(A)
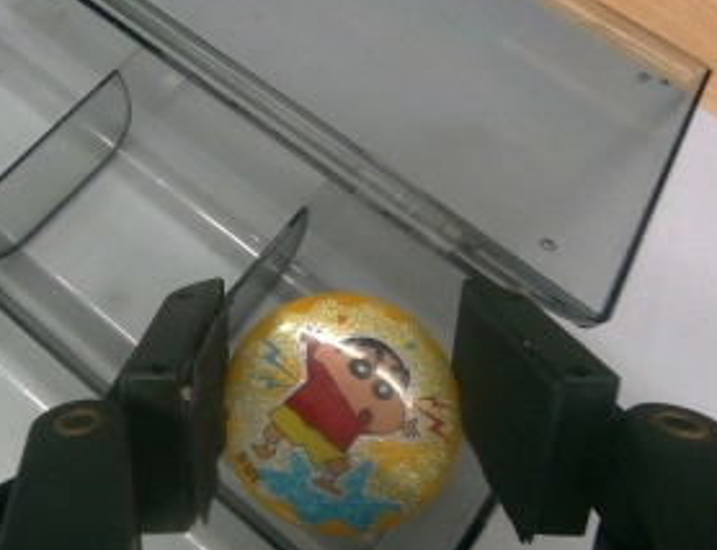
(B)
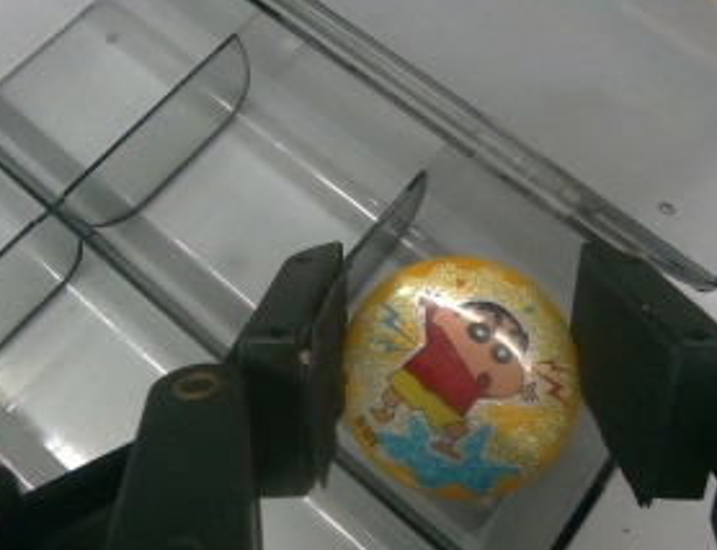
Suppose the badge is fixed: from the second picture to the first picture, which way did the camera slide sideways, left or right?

Right.

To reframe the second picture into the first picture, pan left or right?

Right.

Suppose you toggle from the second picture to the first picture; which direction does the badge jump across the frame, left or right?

Left.

